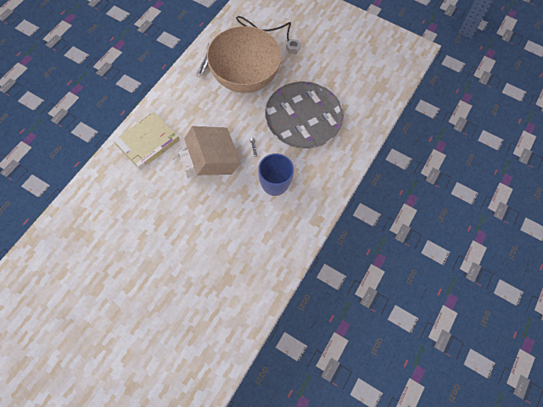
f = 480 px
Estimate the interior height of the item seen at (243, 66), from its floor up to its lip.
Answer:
7.8 centimeters
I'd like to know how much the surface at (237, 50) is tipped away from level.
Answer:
50 degrees
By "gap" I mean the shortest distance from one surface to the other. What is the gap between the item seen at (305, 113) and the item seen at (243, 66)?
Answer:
2.4 centimeters
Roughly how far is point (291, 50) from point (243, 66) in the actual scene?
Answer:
12.7 centimeters
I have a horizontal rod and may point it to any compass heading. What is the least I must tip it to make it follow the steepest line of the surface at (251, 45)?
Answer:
57 degrees
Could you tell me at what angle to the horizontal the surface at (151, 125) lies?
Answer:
0 degrees
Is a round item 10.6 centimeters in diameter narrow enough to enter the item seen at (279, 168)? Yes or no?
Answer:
No
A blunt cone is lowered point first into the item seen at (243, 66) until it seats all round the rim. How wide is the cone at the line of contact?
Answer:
16.5 centimeters
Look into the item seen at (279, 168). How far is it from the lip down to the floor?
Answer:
6.8 centimeters
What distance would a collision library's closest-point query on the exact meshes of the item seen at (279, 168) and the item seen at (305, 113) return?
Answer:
6.2 centimeters
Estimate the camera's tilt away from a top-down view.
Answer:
24 degrees
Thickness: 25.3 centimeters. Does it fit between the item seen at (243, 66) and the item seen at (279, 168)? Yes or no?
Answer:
No
